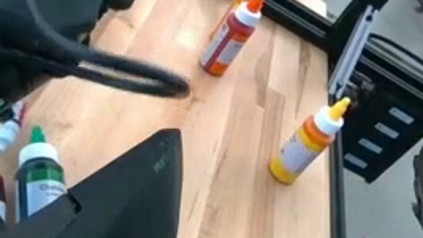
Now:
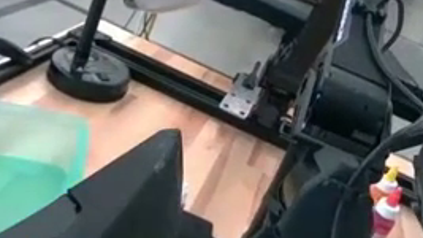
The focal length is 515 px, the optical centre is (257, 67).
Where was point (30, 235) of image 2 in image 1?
on the gripper
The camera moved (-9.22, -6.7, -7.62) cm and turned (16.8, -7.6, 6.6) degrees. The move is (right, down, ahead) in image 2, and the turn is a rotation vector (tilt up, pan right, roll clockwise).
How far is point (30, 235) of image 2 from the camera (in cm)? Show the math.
Same point in image 1: it moves with the camera, so can't triangulate
Depth by eye ≈ 6.2 cm
